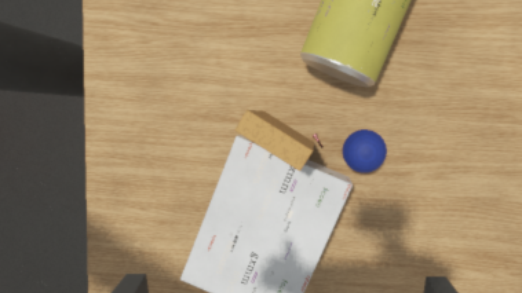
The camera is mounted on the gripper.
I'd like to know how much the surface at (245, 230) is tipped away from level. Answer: 0 deg
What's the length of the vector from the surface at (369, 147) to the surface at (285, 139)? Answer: 0.097m
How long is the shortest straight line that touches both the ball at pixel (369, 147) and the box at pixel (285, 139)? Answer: 0.028m
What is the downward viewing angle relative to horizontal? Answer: 81 deg
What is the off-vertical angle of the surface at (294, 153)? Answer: 90 deg
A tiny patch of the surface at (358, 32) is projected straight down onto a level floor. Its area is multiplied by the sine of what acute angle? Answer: 82 deg
